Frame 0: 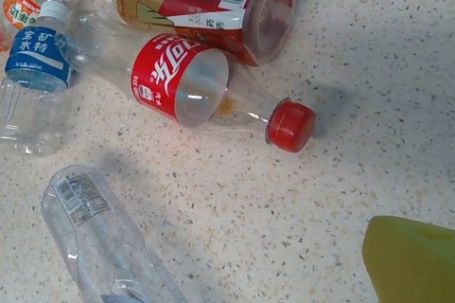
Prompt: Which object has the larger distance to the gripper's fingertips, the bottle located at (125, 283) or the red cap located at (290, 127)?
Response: The bottle

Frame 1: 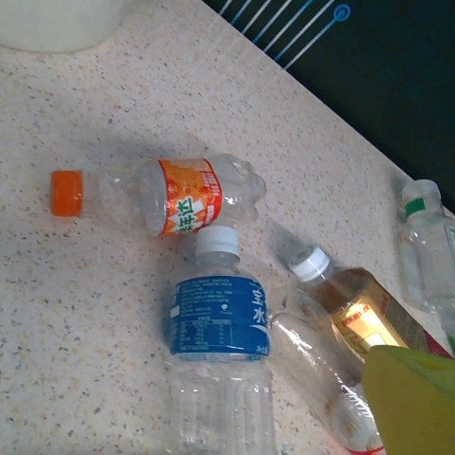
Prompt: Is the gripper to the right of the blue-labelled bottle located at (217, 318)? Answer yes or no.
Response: No

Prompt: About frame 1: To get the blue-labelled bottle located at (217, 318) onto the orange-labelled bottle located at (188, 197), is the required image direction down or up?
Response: Up

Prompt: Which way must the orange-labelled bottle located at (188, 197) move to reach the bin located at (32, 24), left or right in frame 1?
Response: Left

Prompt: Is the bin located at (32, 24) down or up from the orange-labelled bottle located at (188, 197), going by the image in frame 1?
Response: Up

